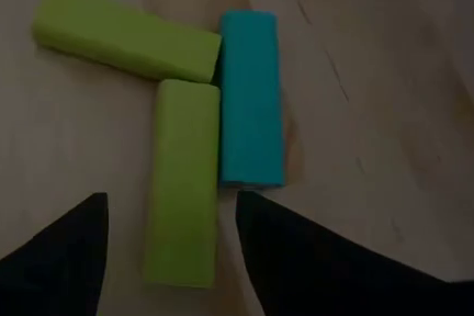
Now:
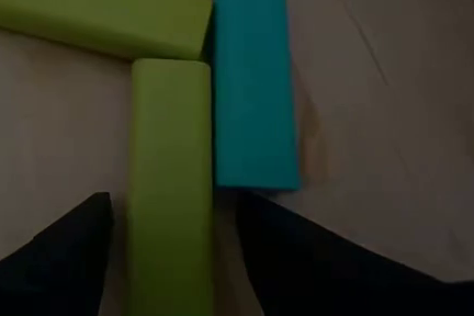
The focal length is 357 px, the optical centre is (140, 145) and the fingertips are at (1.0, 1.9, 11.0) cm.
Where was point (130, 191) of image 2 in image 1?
[151, 184]
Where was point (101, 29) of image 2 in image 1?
[135, 55]
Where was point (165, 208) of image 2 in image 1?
[180, 197]
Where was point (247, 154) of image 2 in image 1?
[246, 157]
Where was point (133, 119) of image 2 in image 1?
[159, 128]
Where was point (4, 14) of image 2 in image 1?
[55, 39]
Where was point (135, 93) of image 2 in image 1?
[160, 108]
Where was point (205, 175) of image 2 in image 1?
[213, 172]
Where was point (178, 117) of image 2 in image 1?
[194, 128]
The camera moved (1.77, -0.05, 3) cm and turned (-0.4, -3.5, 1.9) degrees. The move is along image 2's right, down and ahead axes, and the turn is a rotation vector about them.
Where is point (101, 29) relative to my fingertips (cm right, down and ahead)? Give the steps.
In image 1: (135, 55)
Lens distortion: small
Without the rotation = (135, 55) rotated by (0.4, 3.5, -1.9) degrees = (154, 52)
Parallax in x = 154 - 101 = 53 px
Pixels from centre = 154 - 140 = 14 px
Depth = (focal length * move right - pixels from centre * move ahead) / parallax = (357 * 1.77 - 14 * 3) / 53 = (631.89 - 42) / 53 = 589.89 / 53 = 11.1 cm
Right of the camera = (x - centre x) * depth / focal length = (101 - 140) * 11.1 / 357 = -1.2 cm
Down from the camera = (y - centre y) * depth / focal length = (29 - 145) * 11.1 / 357 = -3.6 cm
Offset = (right, down, depth) - fingertips = (-1.2, -3.6, 11.1) - (1.0, 1.9, 11.0) = (-2.2, -5.5, 0.1) cm
Would closing now pinch that exact spot? no
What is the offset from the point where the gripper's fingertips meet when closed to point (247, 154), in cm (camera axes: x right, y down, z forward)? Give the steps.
In image 1: (246, 157)
Lens distortion: small
Without the rotation = (246, 157) rotated by (0.4, 3.5, -1.9) degrees = (270, 151)
Parallax in x = 270 - 247 = 23 px
Pixels from centre = 270 - 140 = 130 px
Depth = (focal length * move right - pixels from centre * move ahead) / parallax = (357 * 1.77 - 130 * 3) / 23 = (631.89 - 390) / 23 = 241.89 / 23 = 10.5 cm
Right of the camera = (x - centre x) * depth / focal length = (247 - 140) * 10.5 / 357 = 3.1 cm
Down from the camera = (y - centre y) * depth / focal length = (154 - 145) * 10.5 / 357 = 0.3 cm
Offset = (right, down, depth) - fingertips = (3.1, 0.3, 10.5) - (1.0, 1.9, 11.0) = (2.1, -1.6, -0.5) cm
Would closing now pinch that exact spot? maybe
